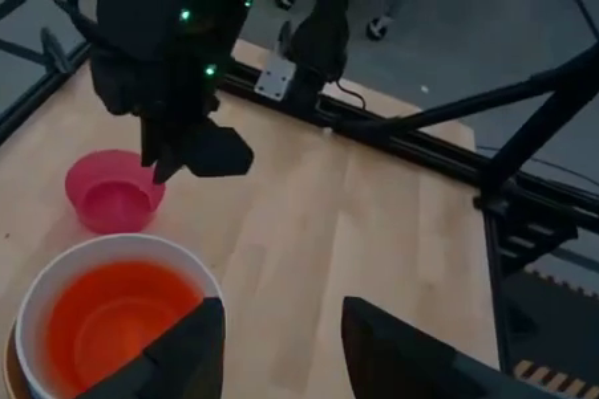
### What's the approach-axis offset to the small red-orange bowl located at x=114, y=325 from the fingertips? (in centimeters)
22.0 centimeters

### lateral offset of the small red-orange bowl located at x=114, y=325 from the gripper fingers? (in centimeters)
12.4 centimeters left

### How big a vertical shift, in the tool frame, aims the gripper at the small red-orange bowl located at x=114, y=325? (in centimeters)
13.4 centimeters down

